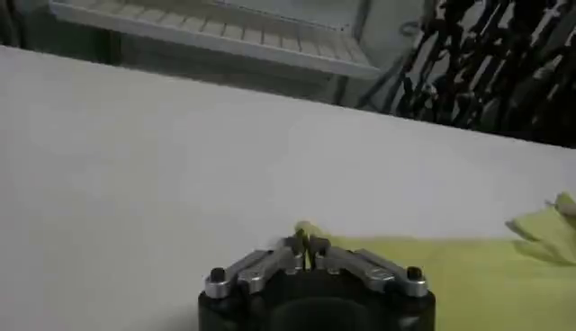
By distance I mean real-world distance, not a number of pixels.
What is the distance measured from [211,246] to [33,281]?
0.11 meters

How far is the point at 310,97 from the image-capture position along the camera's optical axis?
130.0 cm

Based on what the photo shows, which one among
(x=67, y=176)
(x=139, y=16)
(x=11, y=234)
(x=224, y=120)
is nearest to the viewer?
(x=11, y=234)

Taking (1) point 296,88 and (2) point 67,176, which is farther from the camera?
(1) point 296,88

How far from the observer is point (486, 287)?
0.26 metres

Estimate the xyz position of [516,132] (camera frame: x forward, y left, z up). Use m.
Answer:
(1.215, -0.938, 0.151)

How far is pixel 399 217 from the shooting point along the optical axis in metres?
0.31

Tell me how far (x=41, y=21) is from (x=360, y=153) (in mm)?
871

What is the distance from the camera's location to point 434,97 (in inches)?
39.84

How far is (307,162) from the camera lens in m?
0.35

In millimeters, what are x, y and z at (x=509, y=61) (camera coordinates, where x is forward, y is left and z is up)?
(1170, -878, 428)

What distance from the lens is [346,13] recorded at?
1149mm

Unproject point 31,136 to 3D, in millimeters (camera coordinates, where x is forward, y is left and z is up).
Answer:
(283, 247, 32)

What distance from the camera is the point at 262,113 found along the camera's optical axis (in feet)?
1.36

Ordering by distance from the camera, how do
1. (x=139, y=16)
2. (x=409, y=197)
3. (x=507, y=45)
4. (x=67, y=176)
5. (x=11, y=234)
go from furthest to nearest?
(x=507, y=45) > (x=139, y=16) > (x=409, y=197) > (x=67, y=176) > (x=11, y=234)

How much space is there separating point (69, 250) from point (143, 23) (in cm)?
76.1

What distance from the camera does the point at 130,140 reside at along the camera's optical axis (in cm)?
30.9

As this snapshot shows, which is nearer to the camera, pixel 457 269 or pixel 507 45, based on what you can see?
pixel 457 269

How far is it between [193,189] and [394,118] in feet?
1.21

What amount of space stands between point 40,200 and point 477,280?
1.215 feet

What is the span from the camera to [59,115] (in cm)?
31.6

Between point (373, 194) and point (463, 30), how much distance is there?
0.89 metres
